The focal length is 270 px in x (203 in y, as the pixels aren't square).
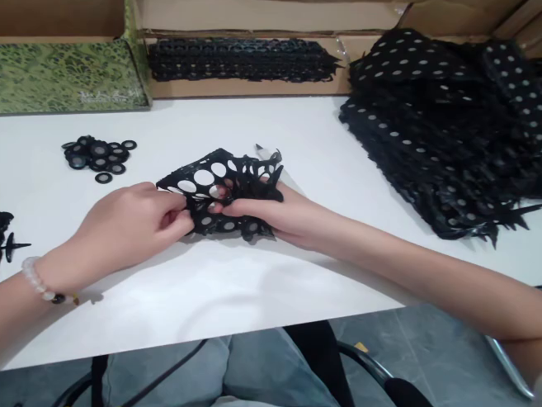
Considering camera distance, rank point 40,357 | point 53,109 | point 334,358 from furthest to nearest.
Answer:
point 334,358
point 53,109
point 40,357

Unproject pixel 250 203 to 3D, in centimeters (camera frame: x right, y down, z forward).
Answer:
(-1.9, 0.1, 23.6)

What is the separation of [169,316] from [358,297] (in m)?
0.194

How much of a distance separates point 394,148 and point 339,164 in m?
0.071

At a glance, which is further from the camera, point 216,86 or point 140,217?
point 216,86

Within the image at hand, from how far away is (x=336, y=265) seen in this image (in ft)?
0.974

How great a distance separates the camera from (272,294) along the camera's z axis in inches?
10.50

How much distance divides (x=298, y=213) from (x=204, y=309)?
153 mm

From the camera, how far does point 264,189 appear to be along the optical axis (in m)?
0.242

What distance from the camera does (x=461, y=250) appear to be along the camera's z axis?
0.351 meters

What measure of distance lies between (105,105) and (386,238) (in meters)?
0.394

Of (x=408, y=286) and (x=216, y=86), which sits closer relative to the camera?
(x=408, y=286)

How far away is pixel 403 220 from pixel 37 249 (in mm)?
417

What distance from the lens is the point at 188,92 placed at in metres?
0.392

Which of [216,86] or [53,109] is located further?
[216,86]

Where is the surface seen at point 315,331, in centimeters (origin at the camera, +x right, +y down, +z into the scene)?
(8.1, 32.4, 49.9)

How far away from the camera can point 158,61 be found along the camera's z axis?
407 mm

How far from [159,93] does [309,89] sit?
0.749 feet

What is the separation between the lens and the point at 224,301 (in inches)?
9.92

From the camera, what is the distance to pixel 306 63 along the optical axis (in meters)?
0.470

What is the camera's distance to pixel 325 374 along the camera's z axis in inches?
18.92

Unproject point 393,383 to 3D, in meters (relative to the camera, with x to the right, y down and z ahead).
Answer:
(0.185, 0.369, 0.415)

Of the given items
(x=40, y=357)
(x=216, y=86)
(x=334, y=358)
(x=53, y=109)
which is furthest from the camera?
(x=334, y=358)
